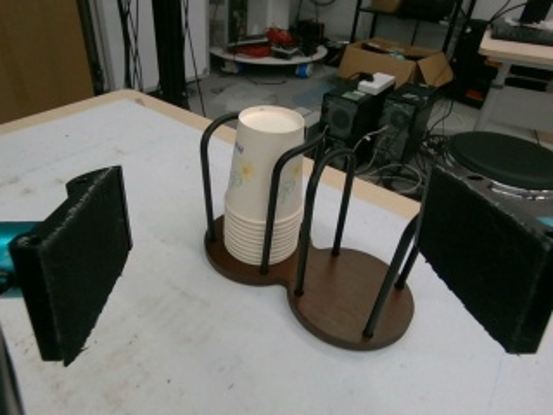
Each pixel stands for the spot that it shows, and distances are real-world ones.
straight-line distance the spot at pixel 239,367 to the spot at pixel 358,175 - 61 inches
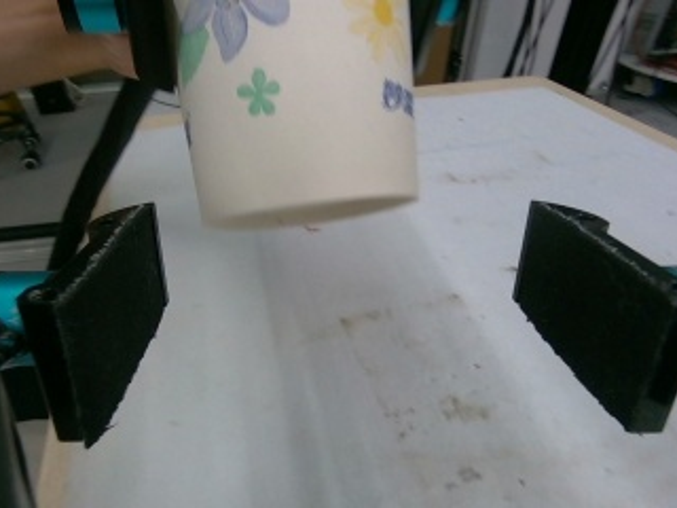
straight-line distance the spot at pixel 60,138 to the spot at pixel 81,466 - 83 inches
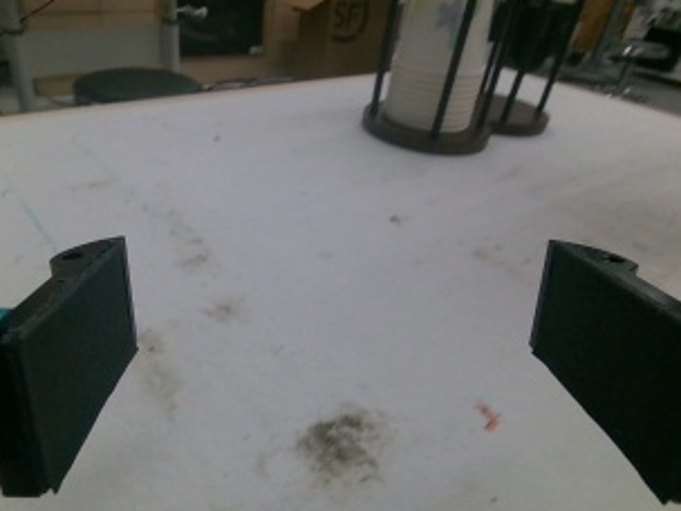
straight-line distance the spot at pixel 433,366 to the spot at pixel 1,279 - 7 inches
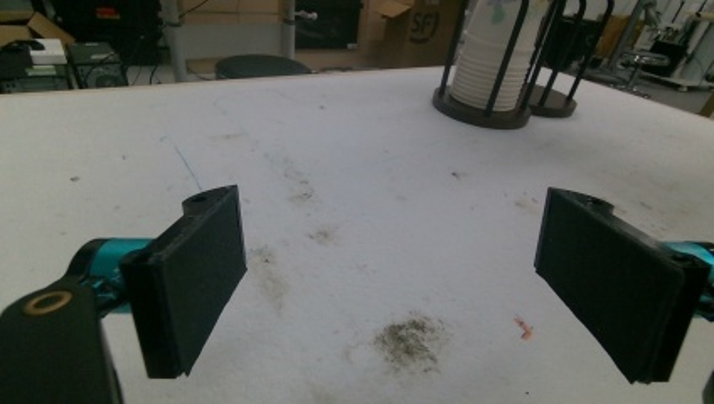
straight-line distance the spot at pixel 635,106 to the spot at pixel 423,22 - 85 inches
